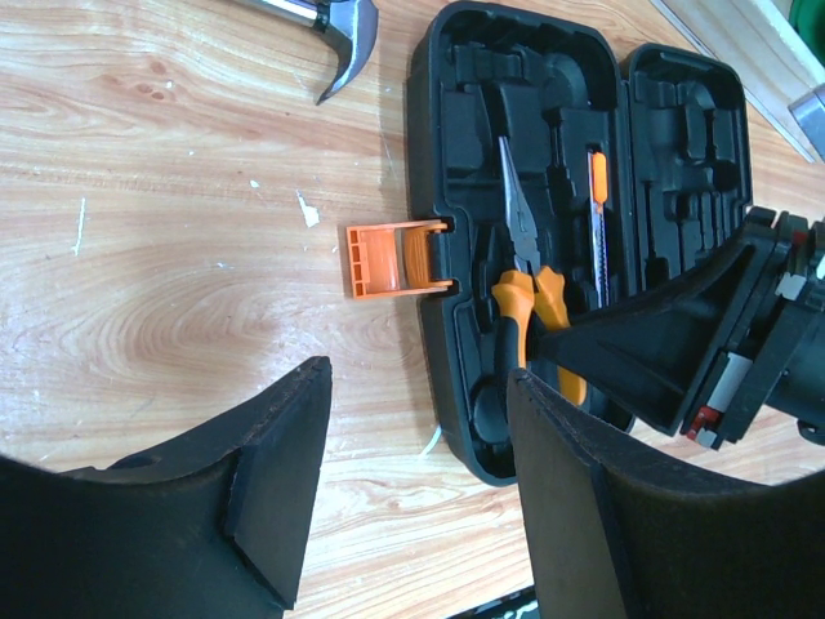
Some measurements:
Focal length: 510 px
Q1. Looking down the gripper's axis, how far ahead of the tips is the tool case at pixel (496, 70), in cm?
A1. 21.8 centimeters

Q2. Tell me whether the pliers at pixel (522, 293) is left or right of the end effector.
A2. right

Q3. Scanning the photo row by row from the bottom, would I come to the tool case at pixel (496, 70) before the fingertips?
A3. no

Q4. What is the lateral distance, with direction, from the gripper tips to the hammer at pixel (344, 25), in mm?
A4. left: 38 millimeters

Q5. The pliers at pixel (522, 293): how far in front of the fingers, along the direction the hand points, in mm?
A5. 94 millimeters

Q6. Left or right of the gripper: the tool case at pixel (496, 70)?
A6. right

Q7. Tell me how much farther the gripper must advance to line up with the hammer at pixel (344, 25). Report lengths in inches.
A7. 6.6 inches

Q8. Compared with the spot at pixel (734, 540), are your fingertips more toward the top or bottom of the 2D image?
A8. top

